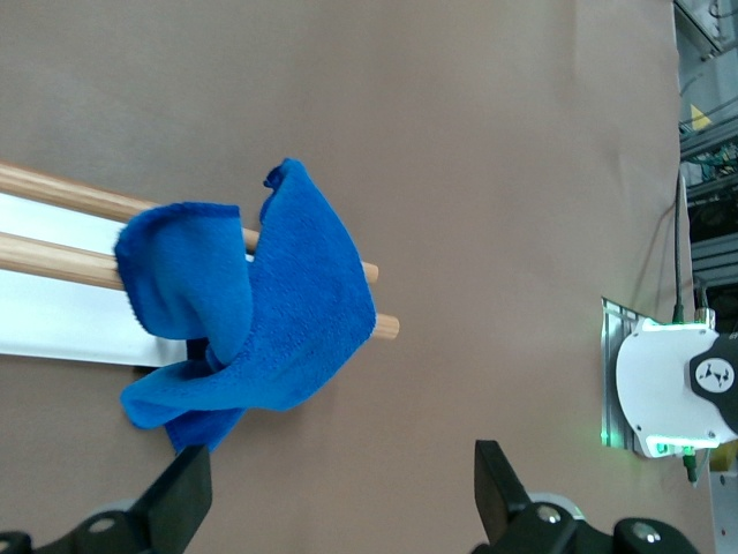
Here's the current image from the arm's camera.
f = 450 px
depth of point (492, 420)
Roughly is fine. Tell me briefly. Approximately 47 cm.
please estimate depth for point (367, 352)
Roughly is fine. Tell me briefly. Roughly 41 cm.
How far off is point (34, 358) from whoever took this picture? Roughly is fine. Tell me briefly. Estimated at 28 cm.
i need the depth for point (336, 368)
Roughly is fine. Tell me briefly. Somewhere near 25 cm.
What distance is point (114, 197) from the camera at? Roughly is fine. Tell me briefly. It's about 23 cm away.
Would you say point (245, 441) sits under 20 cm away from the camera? no
